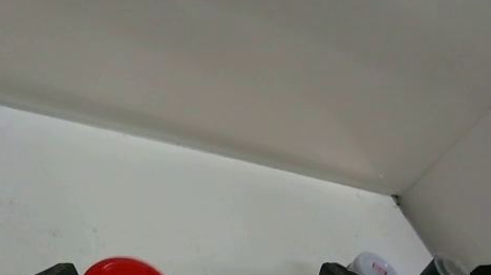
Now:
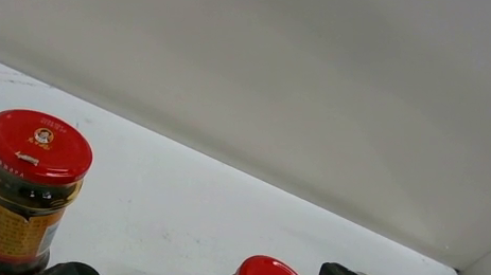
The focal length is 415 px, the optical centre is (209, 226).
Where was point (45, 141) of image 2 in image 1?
out of view
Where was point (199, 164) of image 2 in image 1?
[97, 141]
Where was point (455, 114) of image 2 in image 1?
[360, 41]
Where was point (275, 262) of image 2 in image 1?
[128, 262]
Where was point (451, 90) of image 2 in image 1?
[349, 16]
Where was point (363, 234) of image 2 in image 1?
[290, 180]
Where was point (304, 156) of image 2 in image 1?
[213, 110]
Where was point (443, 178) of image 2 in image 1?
[362, 109]
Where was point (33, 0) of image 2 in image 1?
out of view
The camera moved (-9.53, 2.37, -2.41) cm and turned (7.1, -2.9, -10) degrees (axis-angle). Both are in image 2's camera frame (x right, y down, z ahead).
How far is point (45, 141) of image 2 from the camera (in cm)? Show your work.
Match in image 1: out of view, so can't triangulate
Estimated depth ≈ 26.3 cm
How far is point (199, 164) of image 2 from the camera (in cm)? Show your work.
Match in image 1: (97, 141)
Lens distortion: small
Without the rotation = (97, 141) rotated by (-7.1, 2.9, 10) degrees = (133, 178)
Parallax in x = 133 - 199 = -66 px
Pixels from centre = 133 - 209 = -76 px
Depth = (focal length * move right - pixels from centre * move ahead) / parallax = (415 * (-9.53) - (-76) * (-2.41)) / (-66) = (-3954.95 - 183.16) / (-66) = -4138.11 / (-66) = 62.7 cm
